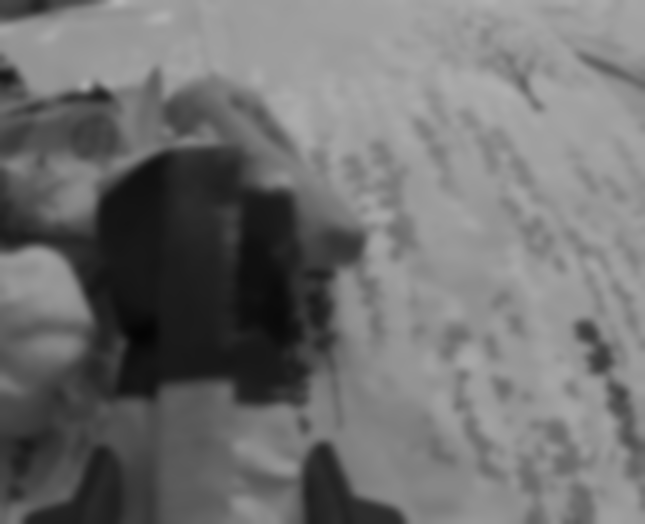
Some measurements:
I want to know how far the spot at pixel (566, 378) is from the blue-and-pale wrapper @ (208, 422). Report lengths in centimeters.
Straight-line distance, the spot at pixel (566, 378) to the blue-and-pale wrapper @ (208, 422): 10.2 cm.

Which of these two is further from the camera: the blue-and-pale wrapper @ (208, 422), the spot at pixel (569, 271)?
Given the blue-and-pale wrapper @ (208, 422) and the spot at pixel (569, 271), the farther one from the lens is the spot at pixel (569, 271).

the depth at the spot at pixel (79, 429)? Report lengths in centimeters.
The spot at pixel (79, 429) appears at a camera distance of 12.9 cm.

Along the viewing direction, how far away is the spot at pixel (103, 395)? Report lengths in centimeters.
Looking through the camera, the spot at pixel (103, 395) is about 13.7 cm away.

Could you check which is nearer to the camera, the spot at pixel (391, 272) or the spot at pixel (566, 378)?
Out of the spot at pixel (391, 272) and the spot at pixel (566, 378), closest to the camera is the spot at pixel (566, 378).

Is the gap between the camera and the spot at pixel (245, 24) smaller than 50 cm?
yes

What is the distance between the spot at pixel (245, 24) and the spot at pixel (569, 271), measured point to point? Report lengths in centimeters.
distance from the spot at pixel (245, 24) to the spot at pixel (569, 271) is roughly 22.8 cm

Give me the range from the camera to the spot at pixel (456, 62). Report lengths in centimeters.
The z-distance from the camera to the spot at pixel (456, 62) is 27.3 cm.

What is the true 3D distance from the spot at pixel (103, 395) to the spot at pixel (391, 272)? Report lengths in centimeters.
From the spot at pixel (103, 395) to the spot at pixel (391, 272) it is 9.1 cm.

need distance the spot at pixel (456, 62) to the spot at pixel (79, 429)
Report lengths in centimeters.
The estimated distance from the spot at pixel (79, 429) to the spot at pixel (456, 62) is 24.4 cm.

